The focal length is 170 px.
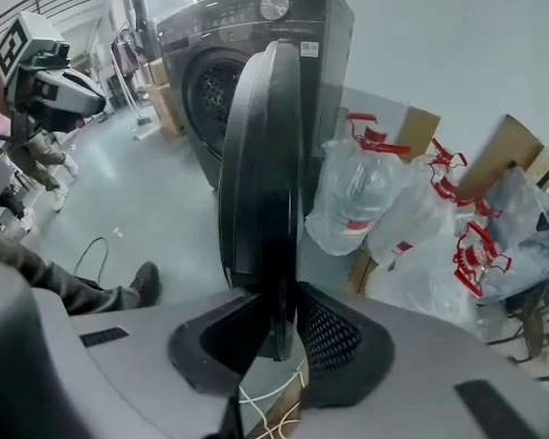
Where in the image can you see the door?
(263, 168)

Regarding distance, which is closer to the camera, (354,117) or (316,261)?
(354,117)

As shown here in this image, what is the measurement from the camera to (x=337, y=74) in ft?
1.301

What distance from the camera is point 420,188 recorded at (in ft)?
1.486

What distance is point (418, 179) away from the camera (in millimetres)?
456

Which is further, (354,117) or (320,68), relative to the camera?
(354,117)

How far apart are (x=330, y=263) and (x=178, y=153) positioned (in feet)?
4.502

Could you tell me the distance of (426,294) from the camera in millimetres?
350

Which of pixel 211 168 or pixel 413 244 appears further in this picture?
pixel 211 168

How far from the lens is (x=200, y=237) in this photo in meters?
0.827

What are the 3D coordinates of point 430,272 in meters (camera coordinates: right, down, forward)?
(0.436, 0.166, 0.358)

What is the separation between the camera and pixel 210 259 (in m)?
0.765

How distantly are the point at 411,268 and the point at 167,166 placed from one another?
5.098 feet

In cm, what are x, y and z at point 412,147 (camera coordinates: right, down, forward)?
(85.3, -42.3, 77.1)

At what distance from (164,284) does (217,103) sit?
0.819m

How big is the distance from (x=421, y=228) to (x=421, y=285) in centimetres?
21.6

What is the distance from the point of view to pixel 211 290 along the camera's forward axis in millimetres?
689

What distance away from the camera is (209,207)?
36.15 inches
